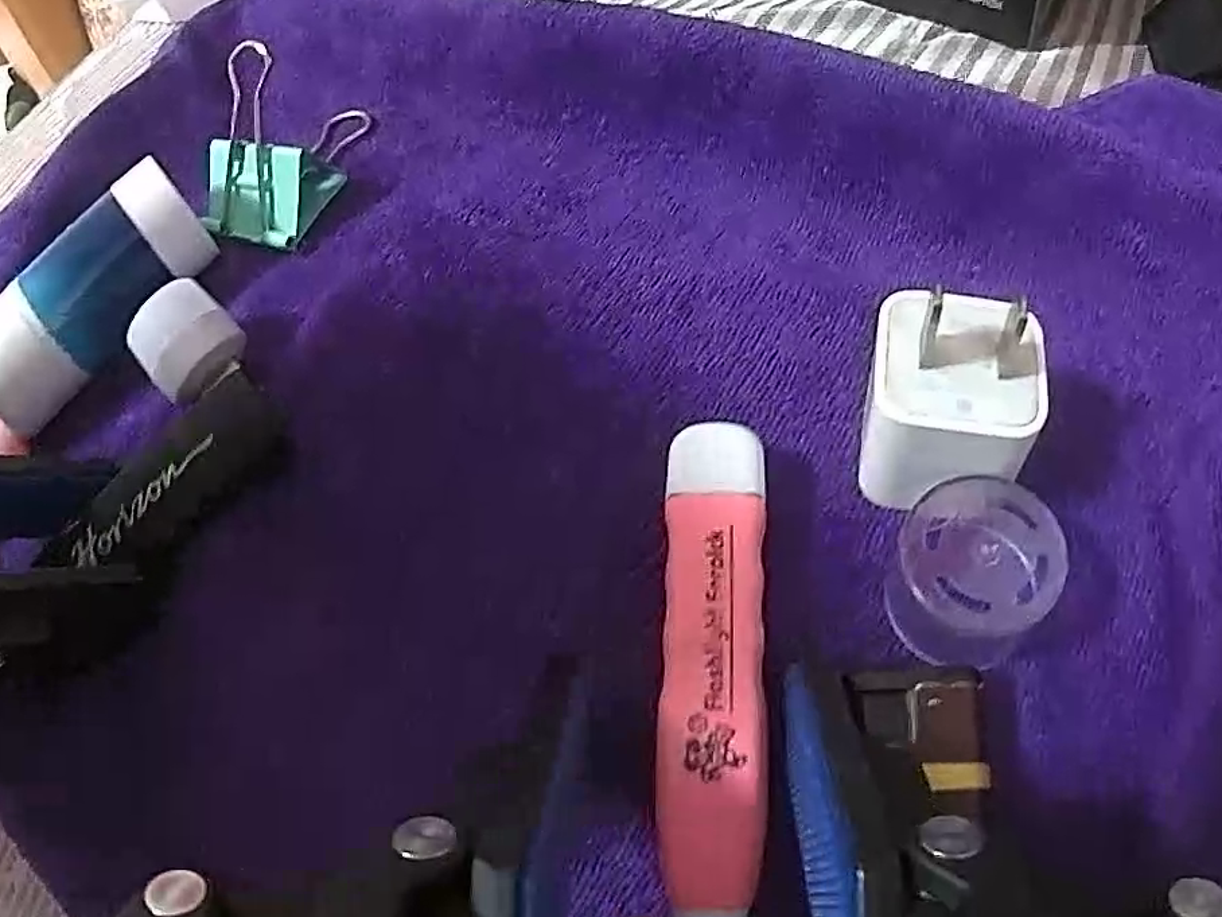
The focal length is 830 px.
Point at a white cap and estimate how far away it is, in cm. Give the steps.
Location: (711, 458)
Endpoints: (667, 458), (763, 460)
Size in the image = sqrt((763 - 667)^2 + (460 - 458)^2) = 96 px
Physical size ≈ 1.6 cm
Distance = focal length * physical size / size in the image = 830 * 1.6 / 96 = 13.8 cm
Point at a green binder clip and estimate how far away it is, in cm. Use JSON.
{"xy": [292, 185], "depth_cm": 18.5}
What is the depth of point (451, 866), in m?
0.071
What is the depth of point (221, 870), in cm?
12.1
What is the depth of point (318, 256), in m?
0.191
